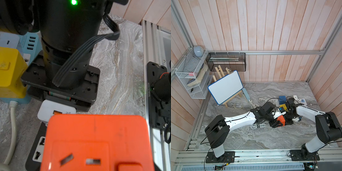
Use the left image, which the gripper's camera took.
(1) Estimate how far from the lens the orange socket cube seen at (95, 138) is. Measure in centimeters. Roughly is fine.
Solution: about 6 cm
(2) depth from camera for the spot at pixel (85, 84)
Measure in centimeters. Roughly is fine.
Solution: about 16 cm
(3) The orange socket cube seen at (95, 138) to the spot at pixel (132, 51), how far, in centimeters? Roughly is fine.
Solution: about 36 cm
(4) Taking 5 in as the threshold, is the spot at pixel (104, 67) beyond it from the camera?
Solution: yep
